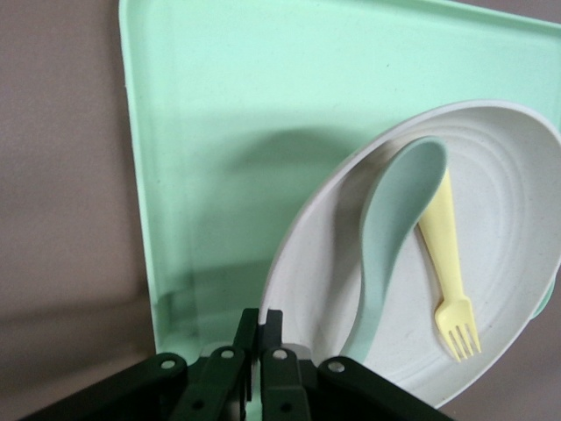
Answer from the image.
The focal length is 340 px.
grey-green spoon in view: yes
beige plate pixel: [517, 175]
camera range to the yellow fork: 17.8 centimeters
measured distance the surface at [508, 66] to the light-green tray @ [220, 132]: 24.3 centimeters
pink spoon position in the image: not in the image
